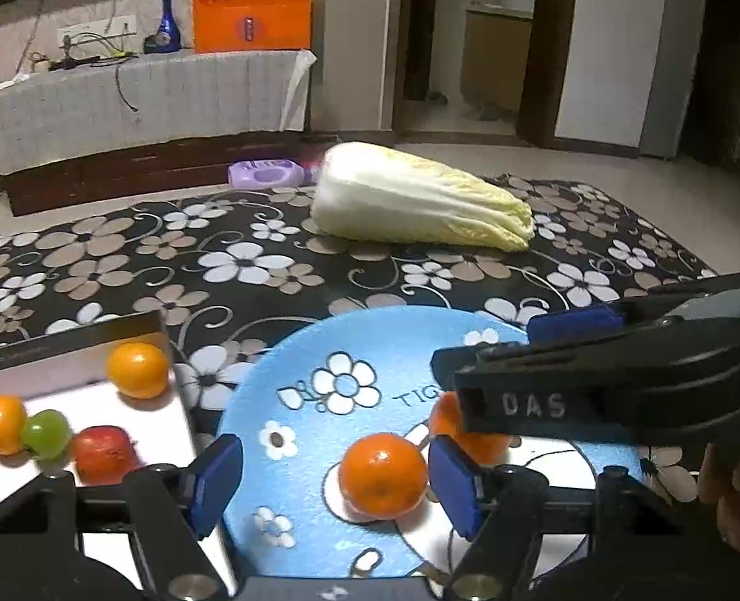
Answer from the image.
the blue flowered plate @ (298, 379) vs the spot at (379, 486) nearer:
the spot at (379, 486)
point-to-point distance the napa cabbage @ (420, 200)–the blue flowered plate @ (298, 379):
20.8 centimeters
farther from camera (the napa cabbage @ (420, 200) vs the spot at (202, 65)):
the spot at (202, 65)
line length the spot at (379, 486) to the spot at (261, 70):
164.5 centimeters
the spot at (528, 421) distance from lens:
12.9 centimeters
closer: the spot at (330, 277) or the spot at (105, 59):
the spot at (330, 277)
